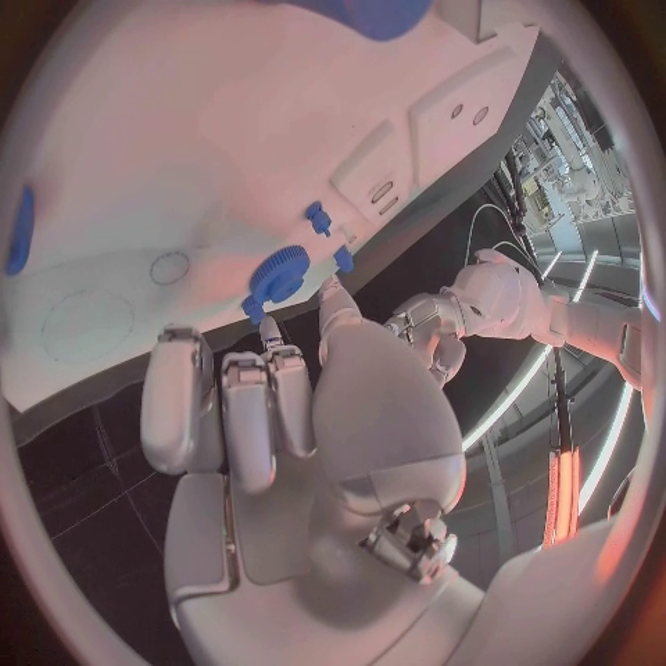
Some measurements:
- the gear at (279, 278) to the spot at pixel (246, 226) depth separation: 2.3 in
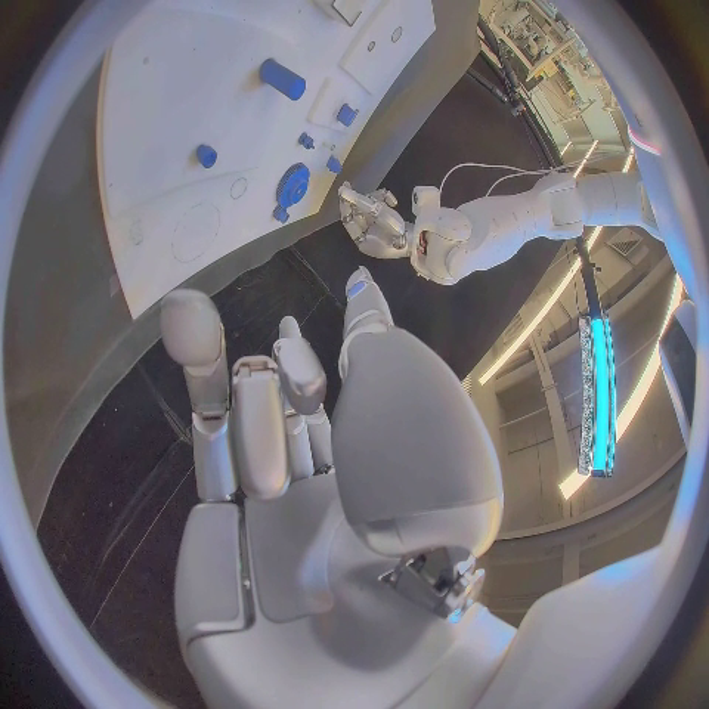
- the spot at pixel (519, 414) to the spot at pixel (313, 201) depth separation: 73.3 in
